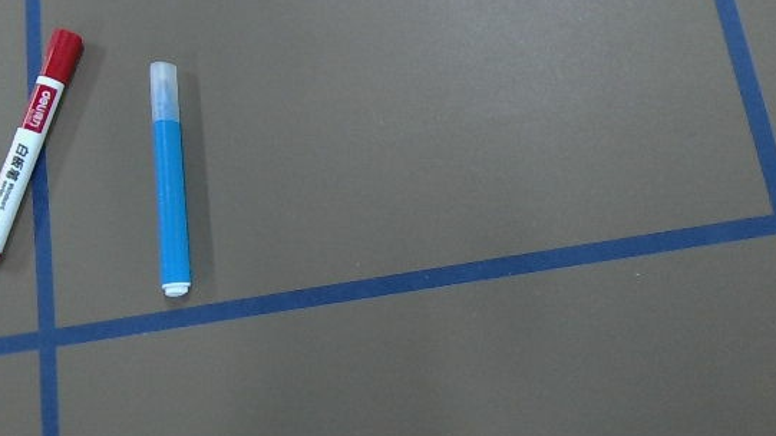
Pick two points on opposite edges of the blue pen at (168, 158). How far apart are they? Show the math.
Physical span ≈ 13.5 cm
Edge pixels: (163, 61), (177, 296)
Span in the image = √((177 - 163)² + (296 - 61)²) = 235 px
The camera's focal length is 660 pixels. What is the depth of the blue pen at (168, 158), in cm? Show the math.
Depth = focal length · physical span / span in the image = 660 · 13.5 / 235 = 37.9 cm
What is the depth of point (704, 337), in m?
0.32
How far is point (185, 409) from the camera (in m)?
0.35
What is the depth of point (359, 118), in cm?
36.9
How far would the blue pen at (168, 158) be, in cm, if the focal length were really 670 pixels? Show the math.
Depth = focal length · physical span / span in the image = 670 · 13.5 / 235 = 38.5 cm
